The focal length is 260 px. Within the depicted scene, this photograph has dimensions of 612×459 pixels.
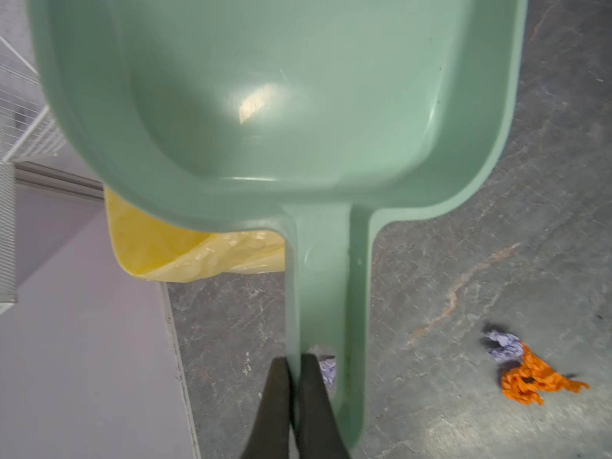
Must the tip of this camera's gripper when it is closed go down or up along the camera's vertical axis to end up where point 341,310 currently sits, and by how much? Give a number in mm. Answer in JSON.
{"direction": "up", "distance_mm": 23}

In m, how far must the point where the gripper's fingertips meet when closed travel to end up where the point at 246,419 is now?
0.448

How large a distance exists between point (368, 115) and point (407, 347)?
13.53 inches

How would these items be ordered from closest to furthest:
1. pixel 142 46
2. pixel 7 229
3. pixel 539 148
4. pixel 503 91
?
pixel 142 46 < pixel 503 91 < pixel 7 229 < pixel 539 148

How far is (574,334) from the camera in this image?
1.021 feet

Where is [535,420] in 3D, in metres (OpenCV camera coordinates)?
(0.259, 0.203, 0.314)

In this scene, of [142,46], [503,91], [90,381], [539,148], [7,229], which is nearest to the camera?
[142,46]

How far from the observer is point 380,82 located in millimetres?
111

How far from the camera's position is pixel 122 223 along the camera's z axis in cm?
24.3

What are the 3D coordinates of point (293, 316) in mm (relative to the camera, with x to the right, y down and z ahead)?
(-4, 26, 85)

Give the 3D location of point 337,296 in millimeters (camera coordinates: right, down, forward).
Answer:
(11, 22, 93)

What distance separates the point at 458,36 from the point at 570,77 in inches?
14.35

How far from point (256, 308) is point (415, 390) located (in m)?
0.268

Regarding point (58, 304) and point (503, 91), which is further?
point (58, 304)

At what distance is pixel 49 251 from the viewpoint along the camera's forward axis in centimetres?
44.4

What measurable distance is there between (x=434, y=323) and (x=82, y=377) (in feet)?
1.871

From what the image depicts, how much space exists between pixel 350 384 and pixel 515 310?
33.7cm

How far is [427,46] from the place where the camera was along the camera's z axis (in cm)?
11.2

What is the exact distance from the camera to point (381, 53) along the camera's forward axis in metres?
0.109

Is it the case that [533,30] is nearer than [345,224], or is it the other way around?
[345,224]

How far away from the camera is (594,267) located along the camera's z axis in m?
0.312

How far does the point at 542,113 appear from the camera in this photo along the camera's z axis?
347 millimetres

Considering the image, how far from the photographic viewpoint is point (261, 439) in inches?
2.42

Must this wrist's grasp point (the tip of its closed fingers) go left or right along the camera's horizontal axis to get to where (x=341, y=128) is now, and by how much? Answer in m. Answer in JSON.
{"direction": "right", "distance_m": 0.022}

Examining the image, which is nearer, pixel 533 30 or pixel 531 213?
pixel 531 213

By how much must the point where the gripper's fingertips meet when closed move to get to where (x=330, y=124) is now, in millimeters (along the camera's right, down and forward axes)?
(18, -91, 15)

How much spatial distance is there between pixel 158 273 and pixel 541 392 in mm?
426
